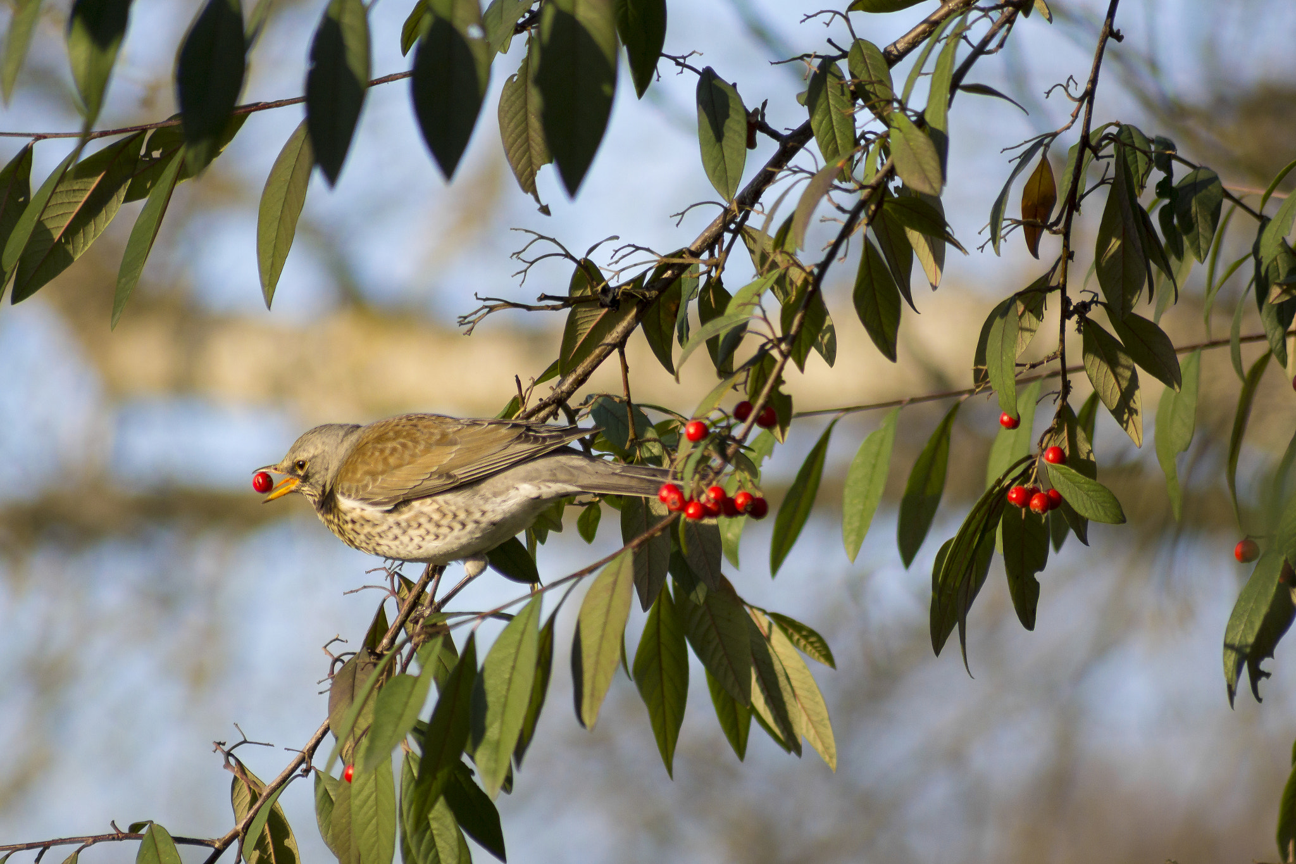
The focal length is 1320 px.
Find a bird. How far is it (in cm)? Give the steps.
Pixel: (443, 483)
Edges: (273, 487), (669, 476)
Apparent size = √((669 − 273)² + (487 − 476)²) = 396 px
Real size ≈ 26.4 cm
Depth = focal length × real size ÷ apparent size = 1320 × 26.4 ÷ 396 = 88.0 cm
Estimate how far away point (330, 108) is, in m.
0.477
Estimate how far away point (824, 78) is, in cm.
69.4
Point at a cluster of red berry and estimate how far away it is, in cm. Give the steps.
Pixel: (713, 503)
Edges: (657, 497), (769, 508)
Apparent size = √((769 − 657)² + (508 − 497)²) = 113 px
Real size ≈ 5.2 cm
Depth = focal length × real size ÷ apparent size = 1320 × 5.2 ÷ 113 = 60.7 cm
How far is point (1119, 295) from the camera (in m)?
0.689
